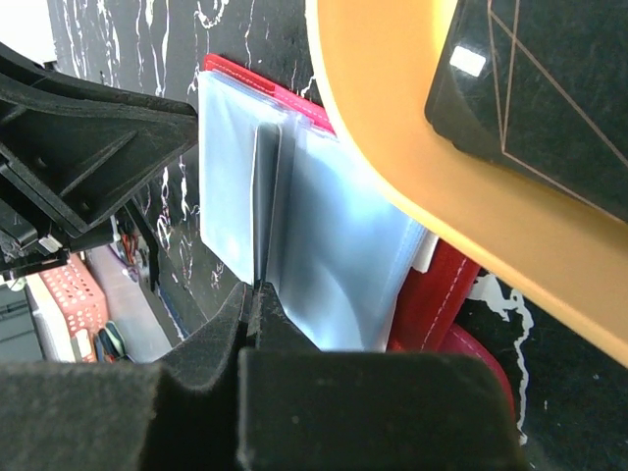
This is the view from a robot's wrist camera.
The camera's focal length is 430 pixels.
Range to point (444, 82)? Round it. I'd estimate 0.09 m.
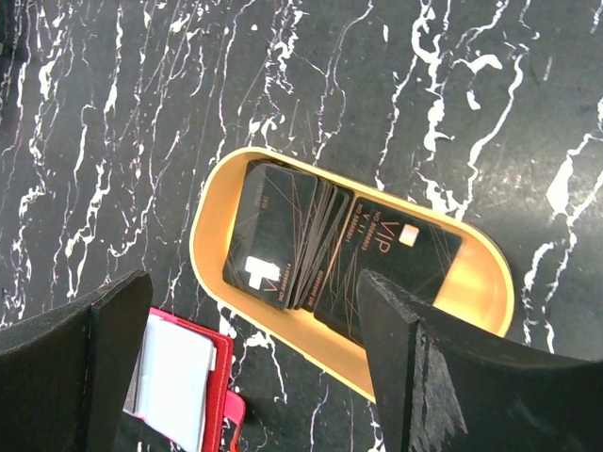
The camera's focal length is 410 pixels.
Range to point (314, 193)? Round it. I'd estimate 0.25 m.
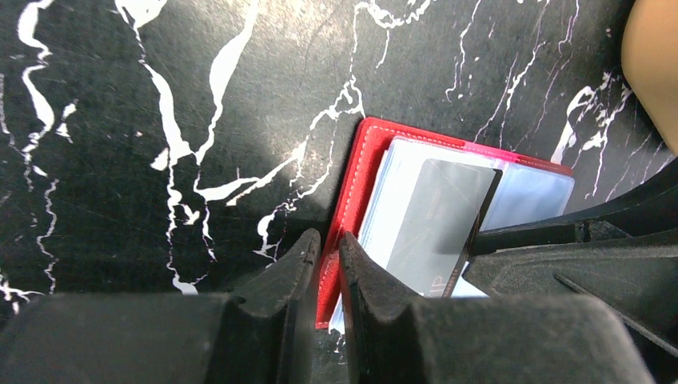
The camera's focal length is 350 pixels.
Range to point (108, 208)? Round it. I'd estimate 0.11 m.
